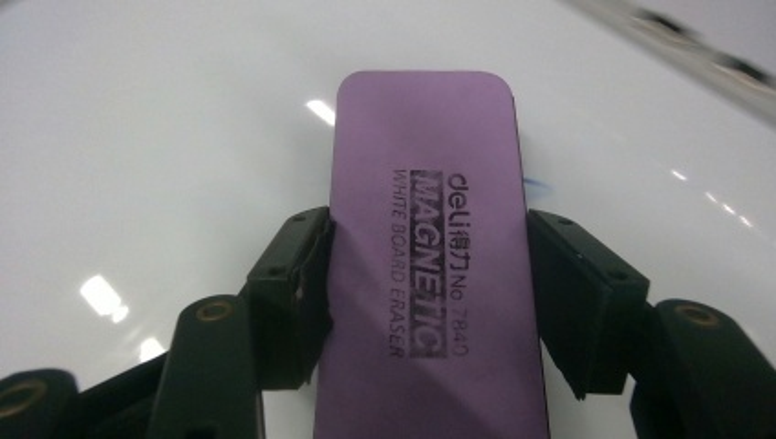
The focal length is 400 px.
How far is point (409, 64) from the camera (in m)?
0.149
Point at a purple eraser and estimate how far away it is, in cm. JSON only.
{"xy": [429, 372], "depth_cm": 7.9}
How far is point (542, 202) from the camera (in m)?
0.132
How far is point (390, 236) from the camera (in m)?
0.088
